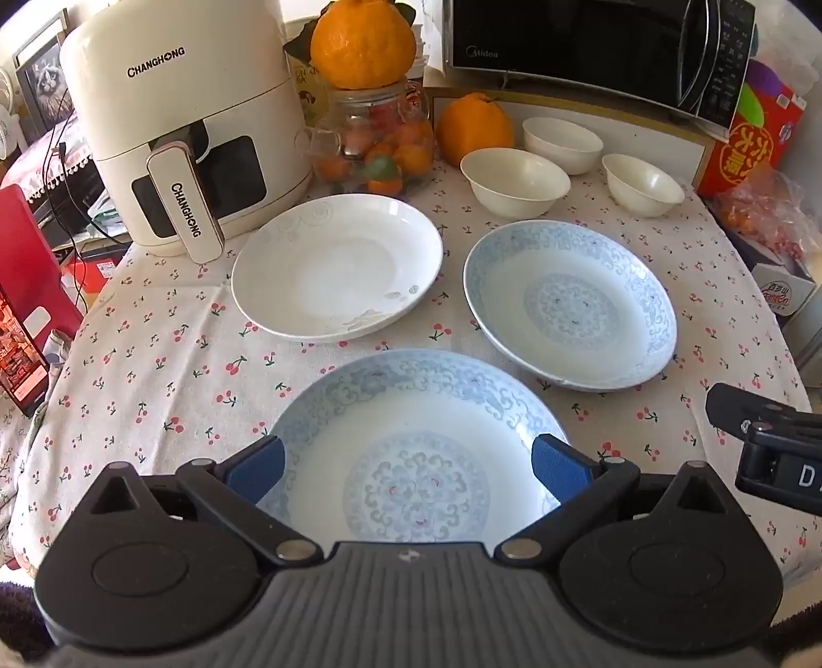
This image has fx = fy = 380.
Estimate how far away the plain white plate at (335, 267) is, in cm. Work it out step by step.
Physical size ~ 17.0 cm
Edge pixels: (234, 297), (441, 238)
Size in the image = sqrt((441 - 234)**2 + (297 - 238)**2) = 215 px
Distance = focal length * physical size / size in the image = 380 * 17.0 / 215 = 30.0 cm
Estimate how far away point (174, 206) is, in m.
0.249
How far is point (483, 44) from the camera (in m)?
0.347
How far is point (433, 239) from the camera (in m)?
0.303
